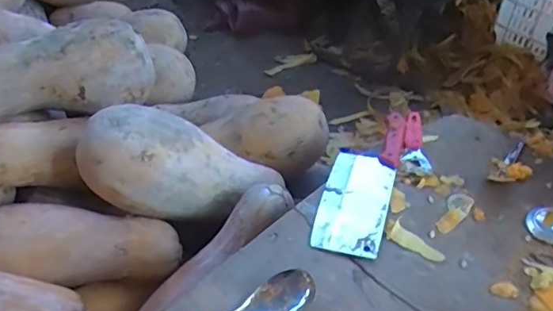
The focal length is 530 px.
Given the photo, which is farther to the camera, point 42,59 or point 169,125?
point 42,59

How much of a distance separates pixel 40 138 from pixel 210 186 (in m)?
0.344

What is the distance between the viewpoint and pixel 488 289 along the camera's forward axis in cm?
66.6

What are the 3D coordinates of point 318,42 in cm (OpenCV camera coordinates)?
(15.1, -41.4, 196.6)

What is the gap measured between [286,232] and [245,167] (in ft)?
0.738

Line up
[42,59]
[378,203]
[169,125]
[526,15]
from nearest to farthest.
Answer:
[378,203], [169,125], [42,59], [526,15]

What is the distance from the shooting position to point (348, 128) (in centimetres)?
140.0

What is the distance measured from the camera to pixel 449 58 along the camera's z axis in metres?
1.642

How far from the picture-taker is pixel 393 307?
0.642 meters

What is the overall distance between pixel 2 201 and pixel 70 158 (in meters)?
0.170

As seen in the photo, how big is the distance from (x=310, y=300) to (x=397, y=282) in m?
0.122

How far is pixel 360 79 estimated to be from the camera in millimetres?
1577

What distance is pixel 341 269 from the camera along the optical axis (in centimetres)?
67.9

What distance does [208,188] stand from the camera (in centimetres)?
82.2

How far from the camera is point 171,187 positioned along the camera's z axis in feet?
2.568

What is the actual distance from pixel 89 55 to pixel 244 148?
333mm

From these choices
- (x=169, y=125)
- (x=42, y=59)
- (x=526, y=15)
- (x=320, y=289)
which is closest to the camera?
(x=320, y=289)

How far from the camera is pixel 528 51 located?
154.1cm

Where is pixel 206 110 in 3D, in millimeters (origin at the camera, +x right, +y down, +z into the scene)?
(-172, -109, 1286)

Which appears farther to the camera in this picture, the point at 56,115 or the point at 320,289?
the point at 56,115

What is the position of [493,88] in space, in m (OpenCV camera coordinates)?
(0.592, -0.182, 1.490)

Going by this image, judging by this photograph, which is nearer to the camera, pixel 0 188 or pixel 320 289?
pixel 320 289

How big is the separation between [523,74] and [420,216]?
953mm
